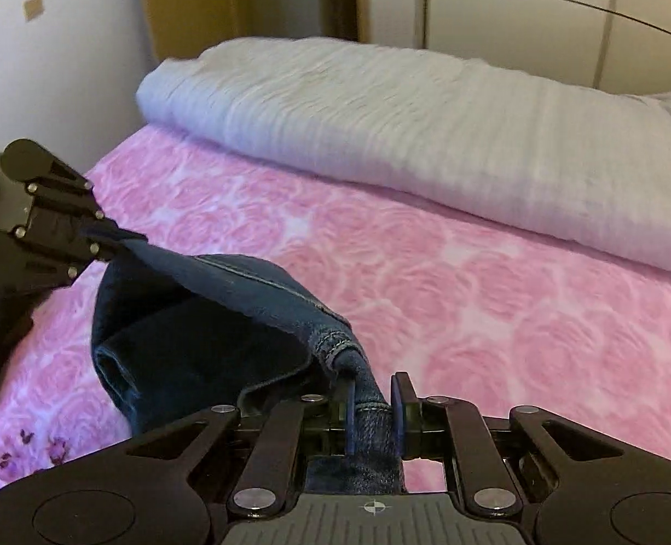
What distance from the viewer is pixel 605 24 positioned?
1.132m

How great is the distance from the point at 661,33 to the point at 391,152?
1566 mm

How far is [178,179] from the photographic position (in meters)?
0.672

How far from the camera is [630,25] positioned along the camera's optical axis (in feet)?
3.545

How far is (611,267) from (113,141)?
1616mm

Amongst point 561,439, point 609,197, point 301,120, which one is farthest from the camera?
point 301,120

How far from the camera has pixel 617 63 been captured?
48.33 inches

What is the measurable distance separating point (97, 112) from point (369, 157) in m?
1.213

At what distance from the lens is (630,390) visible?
1.186ft

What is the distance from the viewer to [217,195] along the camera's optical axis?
62.9cm

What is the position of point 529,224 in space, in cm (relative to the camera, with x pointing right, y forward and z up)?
(27.9, 52.9, 7.1)

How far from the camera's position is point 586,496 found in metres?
0.046

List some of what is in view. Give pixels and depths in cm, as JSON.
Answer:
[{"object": "rolled white quilt", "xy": [485, 123], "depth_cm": 58.7}, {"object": "pink bedspread", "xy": [539, 298], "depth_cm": 46.3}]

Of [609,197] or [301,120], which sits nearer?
[609,197]

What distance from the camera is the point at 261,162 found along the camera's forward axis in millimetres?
686

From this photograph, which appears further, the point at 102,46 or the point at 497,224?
the point at 102,46

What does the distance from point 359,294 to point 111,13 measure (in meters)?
1.423

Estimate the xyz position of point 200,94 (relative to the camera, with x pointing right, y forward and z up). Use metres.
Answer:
(-0.275, 0.717, 0.354)
